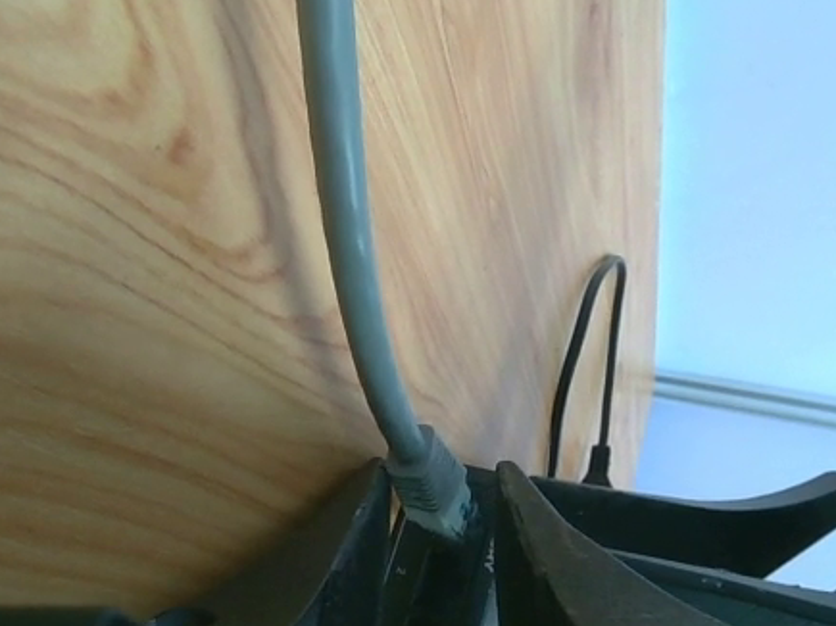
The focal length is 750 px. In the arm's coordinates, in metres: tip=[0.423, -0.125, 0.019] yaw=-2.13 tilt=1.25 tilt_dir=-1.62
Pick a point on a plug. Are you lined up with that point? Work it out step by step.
Plug: pixel (429, 484)
Going straight down, the gripper lands at: (435, 484)
Error right in the picture ~ -0.007 m
Error up in the picture ~ 0.004 m
Picture right, in the arm's axes = (cos(yaw), sin(yaw)) = (cos(-2.13), sin(-2.13)) = (-0.531, -0.848)
Picture up, in the arm's axes = (-sin(yaw), cos(yaw)) = (0.848, -0.531)
Move = error right * picture right + error up * picture up = -0.007 * (-0.531, -0.848) + 0.004 * (0.848, -0.531) = (0.007, 0.004) m
New position = tip + move = (0.423, -0.125) + (0.007, 0.004) = (0.430, -0.121) m
Distance to move = sqrt(0.007**2 + 0.004**2) = 0.008 m
Lined up (within 0.02 m)? 0.008 < 0.02, so yes
